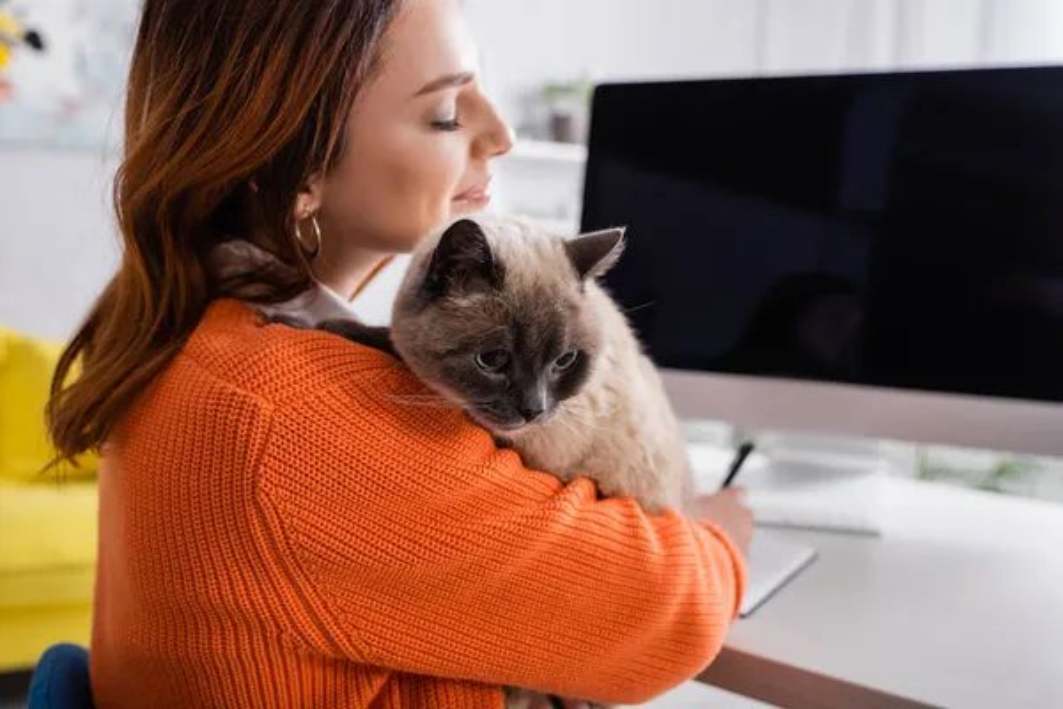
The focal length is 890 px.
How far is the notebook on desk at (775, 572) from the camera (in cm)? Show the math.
Endpoints: (738, 616), (816, 551)
True size ~ 13.2 cm
Size in the image = sqrt((816 - 738)**2 + (616 - 551)**2) = 102 px
Distance = focal length * true size / size in the image = 890 * 13.2 / 102 = 115.2 cm
